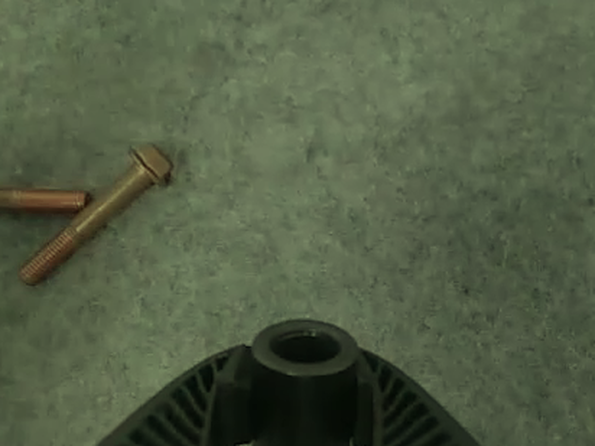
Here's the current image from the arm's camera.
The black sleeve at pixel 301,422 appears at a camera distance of 11 cm.
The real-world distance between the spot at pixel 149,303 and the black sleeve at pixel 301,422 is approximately 16 cm.
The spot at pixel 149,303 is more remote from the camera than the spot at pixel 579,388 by 4 cm.
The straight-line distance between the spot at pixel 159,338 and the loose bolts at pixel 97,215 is 6 cm.
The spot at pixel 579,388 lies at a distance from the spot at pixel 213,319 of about 14 cm.
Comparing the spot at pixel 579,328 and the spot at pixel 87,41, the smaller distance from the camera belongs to the spot at pixel 579,328.
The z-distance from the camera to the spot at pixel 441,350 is 23 cm.
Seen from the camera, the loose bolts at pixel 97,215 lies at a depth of 27 cm.
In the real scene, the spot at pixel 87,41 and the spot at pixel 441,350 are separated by 21 cm, point to point.
